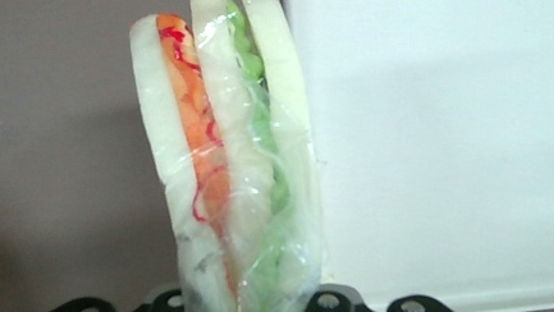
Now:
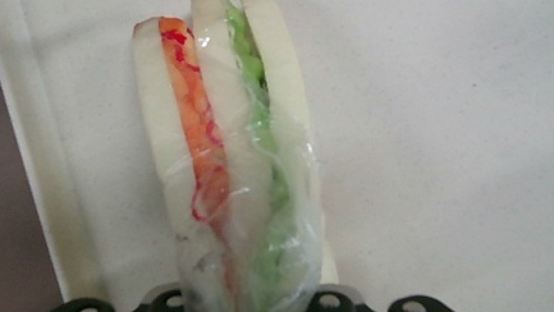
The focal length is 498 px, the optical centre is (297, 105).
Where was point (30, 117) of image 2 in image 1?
hidden
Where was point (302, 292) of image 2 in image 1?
moved
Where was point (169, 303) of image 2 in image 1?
on the gripper
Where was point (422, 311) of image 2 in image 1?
on the gripper
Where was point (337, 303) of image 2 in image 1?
on the gripper
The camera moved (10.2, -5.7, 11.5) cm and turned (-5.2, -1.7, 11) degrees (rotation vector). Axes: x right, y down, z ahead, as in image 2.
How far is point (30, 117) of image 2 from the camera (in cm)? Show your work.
Match in image 1: hidden, so can't triangulate
Depth ≈ 18.9 cm
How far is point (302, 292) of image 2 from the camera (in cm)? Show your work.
Match in image 1: it moved, so can't triangulate
Depth ≈ 11.2 cm
